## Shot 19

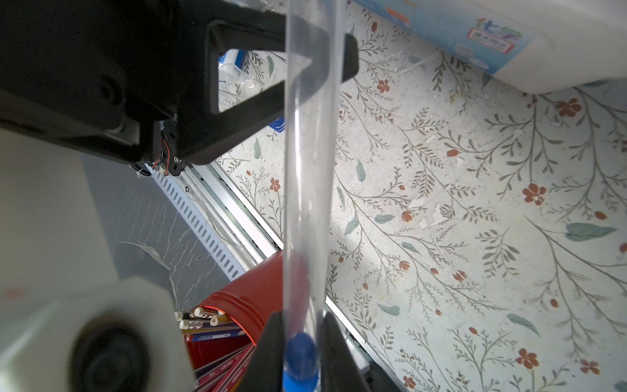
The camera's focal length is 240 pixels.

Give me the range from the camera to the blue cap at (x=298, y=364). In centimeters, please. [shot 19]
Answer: 7.9 cm.
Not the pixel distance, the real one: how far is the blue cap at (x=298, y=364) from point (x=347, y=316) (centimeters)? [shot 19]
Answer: 27.6 cm.
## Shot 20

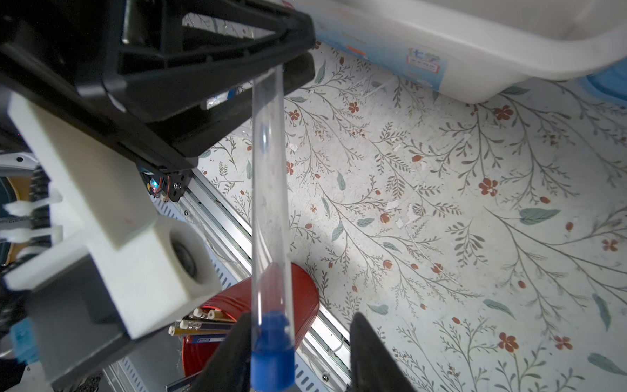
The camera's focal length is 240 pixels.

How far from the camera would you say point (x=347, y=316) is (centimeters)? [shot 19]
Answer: 33.1 cm.
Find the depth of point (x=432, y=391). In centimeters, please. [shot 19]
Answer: 30.1 cm.
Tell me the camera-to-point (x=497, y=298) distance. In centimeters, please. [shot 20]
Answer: 27.5 cm.
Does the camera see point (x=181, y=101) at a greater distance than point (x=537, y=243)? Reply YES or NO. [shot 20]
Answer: NO.
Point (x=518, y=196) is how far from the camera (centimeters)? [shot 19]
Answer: 24.2 cm.
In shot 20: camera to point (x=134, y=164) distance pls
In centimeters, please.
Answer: 11.5 cm.
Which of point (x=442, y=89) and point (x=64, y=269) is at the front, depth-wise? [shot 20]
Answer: Point (x=64, y=269).
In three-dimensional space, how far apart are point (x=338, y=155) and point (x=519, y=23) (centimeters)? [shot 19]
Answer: 19.2 cm.
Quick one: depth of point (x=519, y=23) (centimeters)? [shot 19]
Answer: 13.4 cm.
